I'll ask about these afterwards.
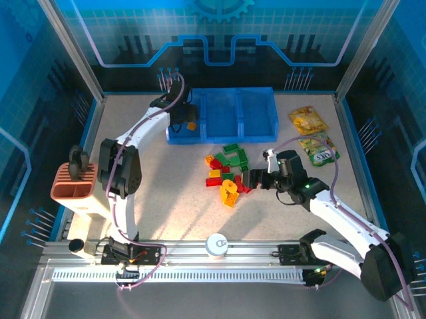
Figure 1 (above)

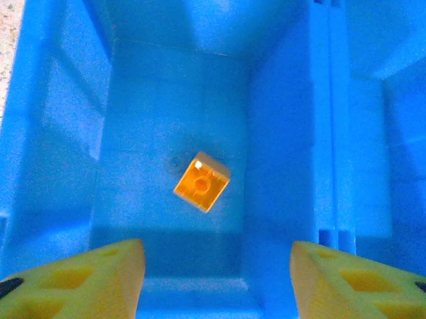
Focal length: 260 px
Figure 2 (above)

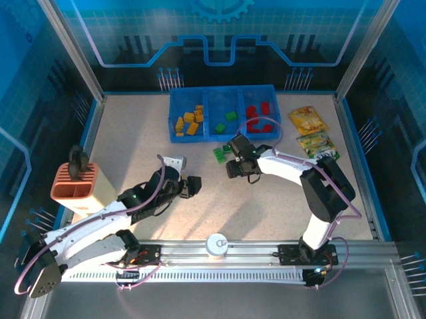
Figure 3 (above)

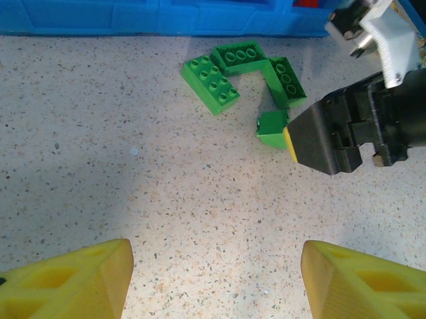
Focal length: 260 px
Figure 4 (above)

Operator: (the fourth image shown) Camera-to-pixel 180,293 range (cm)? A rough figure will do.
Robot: 21
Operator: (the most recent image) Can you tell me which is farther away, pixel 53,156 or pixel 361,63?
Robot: pixel 361,63
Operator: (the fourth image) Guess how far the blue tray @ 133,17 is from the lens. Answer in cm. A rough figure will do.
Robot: 24
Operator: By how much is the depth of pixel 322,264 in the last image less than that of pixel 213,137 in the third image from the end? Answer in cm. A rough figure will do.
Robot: 15
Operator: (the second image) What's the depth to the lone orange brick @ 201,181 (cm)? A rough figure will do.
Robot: 21
